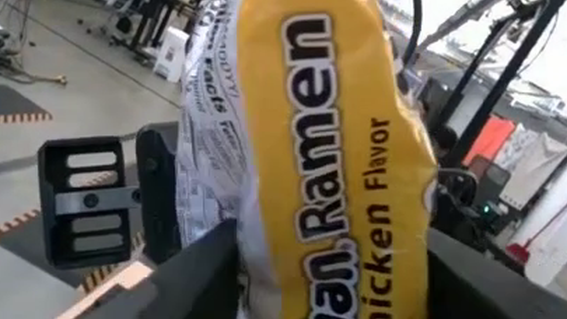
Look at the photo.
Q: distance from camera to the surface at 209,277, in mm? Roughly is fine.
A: about 74 millimeters
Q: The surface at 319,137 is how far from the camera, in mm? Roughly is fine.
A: about 80 millimeters
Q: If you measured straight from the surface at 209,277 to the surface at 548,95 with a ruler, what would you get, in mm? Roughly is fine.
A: about 6151 millimeters
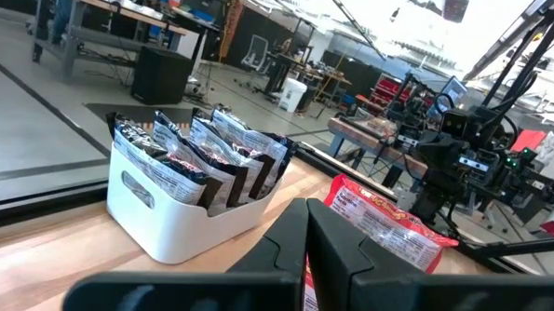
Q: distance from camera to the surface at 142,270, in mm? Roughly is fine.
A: about 291 millimeters
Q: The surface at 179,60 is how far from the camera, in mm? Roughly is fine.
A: about 3412 millimeters
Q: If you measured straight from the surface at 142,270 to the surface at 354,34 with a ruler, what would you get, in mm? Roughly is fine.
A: about 5174 millimeters
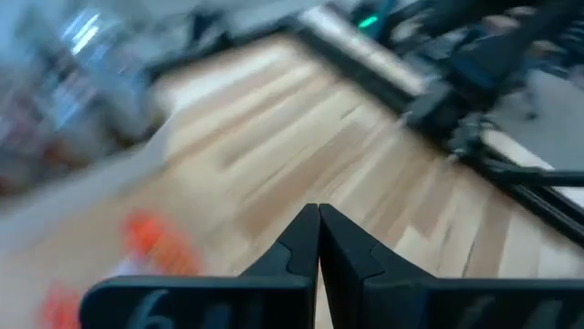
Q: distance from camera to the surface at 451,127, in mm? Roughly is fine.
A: about 514 millimeters
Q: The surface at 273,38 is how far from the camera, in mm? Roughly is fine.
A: about 601 millimeters
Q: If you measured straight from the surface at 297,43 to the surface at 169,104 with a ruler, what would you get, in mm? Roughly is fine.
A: about 321 millimeters
